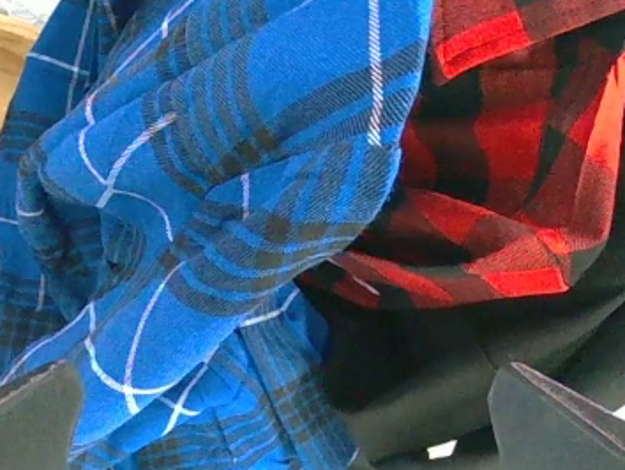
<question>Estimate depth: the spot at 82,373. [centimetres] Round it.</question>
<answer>26 centimetres</answer>
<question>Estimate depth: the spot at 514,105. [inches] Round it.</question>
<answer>12 inches</answer>
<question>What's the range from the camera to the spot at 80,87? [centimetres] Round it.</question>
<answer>52 centimetres</answer>
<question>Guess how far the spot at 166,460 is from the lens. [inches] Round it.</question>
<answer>17 inches</answer>
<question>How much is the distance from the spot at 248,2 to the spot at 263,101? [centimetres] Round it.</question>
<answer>5 centimetres</answer>
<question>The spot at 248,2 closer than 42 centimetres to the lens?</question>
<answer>yes</answer>
